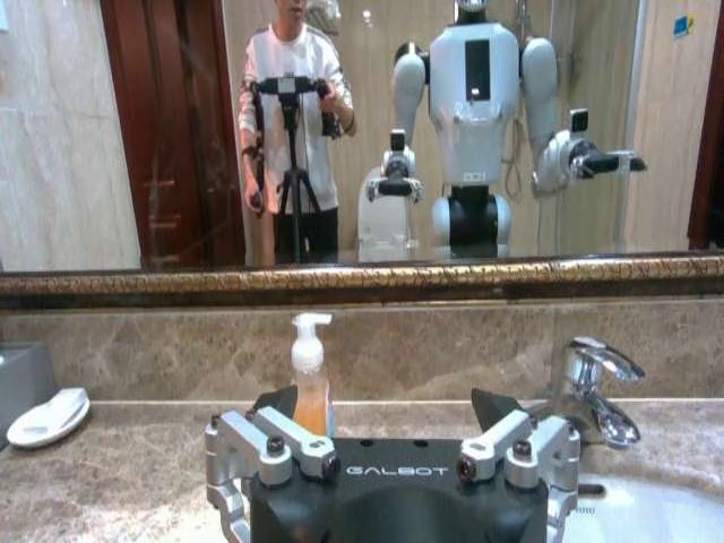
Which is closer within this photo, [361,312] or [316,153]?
[361,312]

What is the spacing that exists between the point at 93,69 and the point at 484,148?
106.8 cm

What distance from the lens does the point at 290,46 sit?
1.430m

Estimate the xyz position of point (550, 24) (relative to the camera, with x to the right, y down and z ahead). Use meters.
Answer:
(1.174, -1.192, 2.317)

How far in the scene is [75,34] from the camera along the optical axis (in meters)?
0.914

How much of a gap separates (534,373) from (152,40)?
1.842 meters

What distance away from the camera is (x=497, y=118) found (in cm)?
104.2

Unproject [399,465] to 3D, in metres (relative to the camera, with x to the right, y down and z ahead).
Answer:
(0.012, 0.047, 0.122)

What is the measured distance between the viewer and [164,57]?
5.370ft

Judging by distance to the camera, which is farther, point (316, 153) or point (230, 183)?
point (230, 183)

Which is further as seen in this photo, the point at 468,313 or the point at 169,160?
the point at 169,160

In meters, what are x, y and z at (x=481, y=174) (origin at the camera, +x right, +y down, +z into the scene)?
(0.338, -0.220, 1.071)

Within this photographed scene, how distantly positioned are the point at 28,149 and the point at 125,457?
64.6 centimetres

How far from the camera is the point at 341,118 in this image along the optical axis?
1.443 m

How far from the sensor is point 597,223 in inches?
86.96

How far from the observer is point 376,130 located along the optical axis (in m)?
2.597

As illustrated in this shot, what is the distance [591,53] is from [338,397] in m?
2.448

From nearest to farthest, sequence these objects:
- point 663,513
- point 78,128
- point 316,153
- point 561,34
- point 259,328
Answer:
point 663,513, point 259,328, point 78,128, point 316,153, point 561,34

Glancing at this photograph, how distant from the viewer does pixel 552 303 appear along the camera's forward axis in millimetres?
500

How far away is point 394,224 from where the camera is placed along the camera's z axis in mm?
1958

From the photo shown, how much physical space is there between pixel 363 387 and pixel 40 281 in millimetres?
498

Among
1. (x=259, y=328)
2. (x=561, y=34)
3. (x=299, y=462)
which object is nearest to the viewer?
(x=299, y=462)

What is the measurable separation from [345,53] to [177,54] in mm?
1161
